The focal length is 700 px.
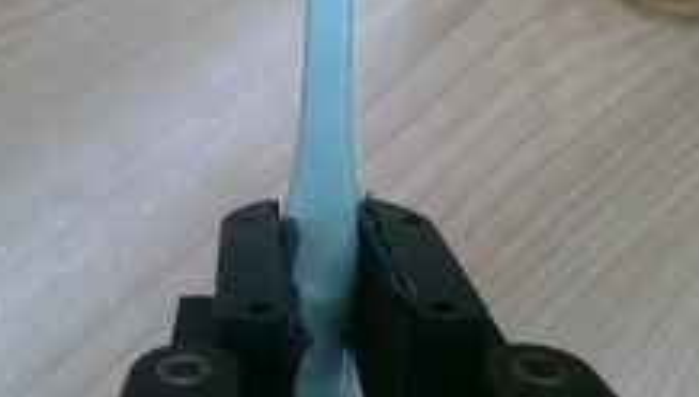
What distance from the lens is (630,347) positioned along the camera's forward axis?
216 mm

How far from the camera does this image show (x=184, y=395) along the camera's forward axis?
66 millimetres

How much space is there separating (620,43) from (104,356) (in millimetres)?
185

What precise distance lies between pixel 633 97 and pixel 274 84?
0.114 m

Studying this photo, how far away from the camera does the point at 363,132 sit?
0.208 meters

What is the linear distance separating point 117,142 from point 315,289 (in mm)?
110

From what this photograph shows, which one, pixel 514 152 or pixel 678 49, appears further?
pixel 678 49

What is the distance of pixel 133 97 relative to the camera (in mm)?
192

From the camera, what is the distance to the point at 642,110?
23.3 cm

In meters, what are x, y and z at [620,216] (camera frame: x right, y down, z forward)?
(0.081, 0.006, 0.224)

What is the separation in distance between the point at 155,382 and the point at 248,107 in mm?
141

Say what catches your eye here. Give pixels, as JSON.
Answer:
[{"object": "toothbrush", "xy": [325, 158]}]

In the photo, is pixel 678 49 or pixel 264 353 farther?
pixel 678 49

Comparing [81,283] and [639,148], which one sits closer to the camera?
[81,283]

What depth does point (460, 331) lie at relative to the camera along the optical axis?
7.9 cm

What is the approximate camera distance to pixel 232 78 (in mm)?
200

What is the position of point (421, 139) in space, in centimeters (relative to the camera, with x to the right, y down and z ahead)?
(2.0, -1.7, 21.2)

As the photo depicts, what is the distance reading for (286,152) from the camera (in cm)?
20.0
